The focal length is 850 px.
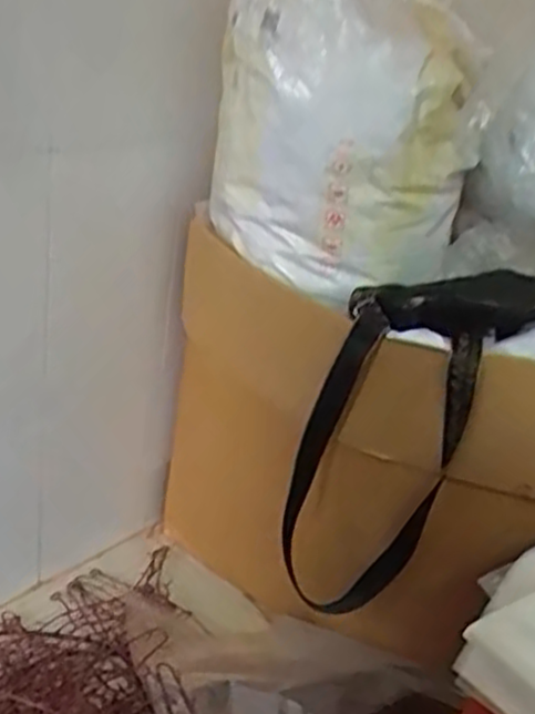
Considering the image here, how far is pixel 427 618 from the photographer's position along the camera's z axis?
1.178 m

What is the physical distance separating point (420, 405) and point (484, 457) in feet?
0.353

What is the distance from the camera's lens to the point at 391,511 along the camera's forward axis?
3.717ft

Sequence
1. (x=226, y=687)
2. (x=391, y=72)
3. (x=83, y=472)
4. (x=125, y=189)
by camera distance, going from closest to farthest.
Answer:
(x=391, y=72)
(x=226, y=687)
(x=125, y=189)
(x=83, y=472)

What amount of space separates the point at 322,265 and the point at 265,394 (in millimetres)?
223

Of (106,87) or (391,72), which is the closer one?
(391,72)

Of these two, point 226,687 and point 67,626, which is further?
point 67,626

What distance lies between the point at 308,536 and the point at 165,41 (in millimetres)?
702

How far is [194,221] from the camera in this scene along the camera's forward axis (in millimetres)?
1306

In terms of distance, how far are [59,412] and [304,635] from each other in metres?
0.551

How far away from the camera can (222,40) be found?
1.111 metres

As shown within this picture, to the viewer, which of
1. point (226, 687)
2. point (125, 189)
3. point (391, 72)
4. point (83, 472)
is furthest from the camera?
point (83, 472)

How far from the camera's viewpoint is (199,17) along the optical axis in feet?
3.678

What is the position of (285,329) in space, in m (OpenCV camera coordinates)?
(0.024, -0.036, 1.173)

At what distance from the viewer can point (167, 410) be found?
4.731ft

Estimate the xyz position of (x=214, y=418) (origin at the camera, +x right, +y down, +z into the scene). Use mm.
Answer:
(-88, 102, 1398)

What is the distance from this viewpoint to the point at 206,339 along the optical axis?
1361 millimetres

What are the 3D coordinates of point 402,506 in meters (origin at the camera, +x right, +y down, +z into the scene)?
(0.178, 0.197, 1.123)

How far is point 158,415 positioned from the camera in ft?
4.705

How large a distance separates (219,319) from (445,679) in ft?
2.009

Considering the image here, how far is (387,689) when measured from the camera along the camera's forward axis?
47.04 inches

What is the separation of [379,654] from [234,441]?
1.295 ft

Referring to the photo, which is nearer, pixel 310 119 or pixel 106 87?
pixel 310 119
